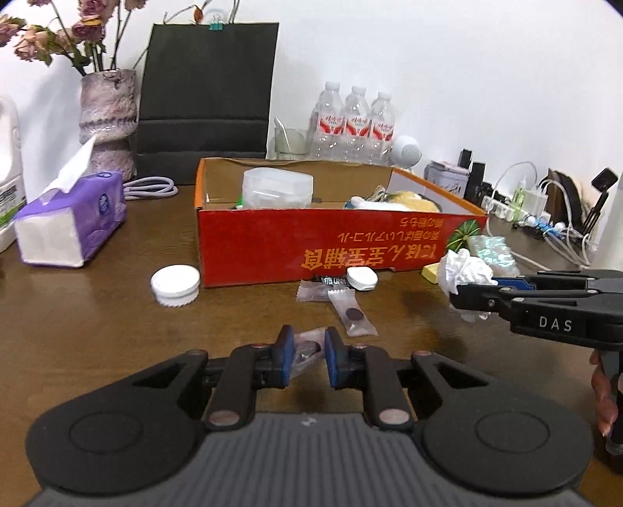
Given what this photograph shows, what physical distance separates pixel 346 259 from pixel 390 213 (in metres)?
0.06

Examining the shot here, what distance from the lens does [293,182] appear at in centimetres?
27.4

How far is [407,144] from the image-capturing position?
0.63 m

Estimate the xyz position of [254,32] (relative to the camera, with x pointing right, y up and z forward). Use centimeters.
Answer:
(-10.3, 42.5, 41.3)

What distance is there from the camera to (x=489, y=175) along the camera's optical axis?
0.80 meters

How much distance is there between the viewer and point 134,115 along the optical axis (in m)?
0.46

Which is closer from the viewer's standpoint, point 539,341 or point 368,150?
point 539,341

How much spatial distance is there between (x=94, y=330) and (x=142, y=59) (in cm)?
56.5

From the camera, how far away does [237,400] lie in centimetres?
6.6

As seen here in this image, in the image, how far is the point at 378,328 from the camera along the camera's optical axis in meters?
0.23

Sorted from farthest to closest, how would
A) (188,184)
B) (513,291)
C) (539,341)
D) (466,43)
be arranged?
1. (466,43)
2. (188,184)
3. (539,341)
4. (513,291)

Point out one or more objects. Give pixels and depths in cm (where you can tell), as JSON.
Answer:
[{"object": "vase", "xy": [109, 116], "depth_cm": 40.7}, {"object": "clear snack packet", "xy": [307, 351]}, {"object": "black paper bag", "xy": [206, 97], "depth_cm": 45.3}, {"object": "clear tub", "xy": [277, 187]}, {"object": "red cardboard box", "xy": [272, 242], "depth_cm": 23.9}, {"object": "purple tissue pack", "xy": [74, 218], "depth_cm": 21.0}]

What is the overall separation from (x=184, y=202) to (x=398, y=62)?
60.0 centimetres

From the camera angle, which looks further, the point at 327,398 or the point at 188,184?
the point at 188,184

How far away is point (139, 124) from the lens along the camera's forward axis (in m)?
0.43

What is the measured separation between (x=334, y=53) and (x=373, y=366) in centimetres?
69.0

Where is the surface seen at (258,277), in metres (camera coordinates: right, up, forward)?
(-0.045, -0.014, 0.254)

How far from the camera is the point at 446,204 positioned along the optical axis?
1.258 ft
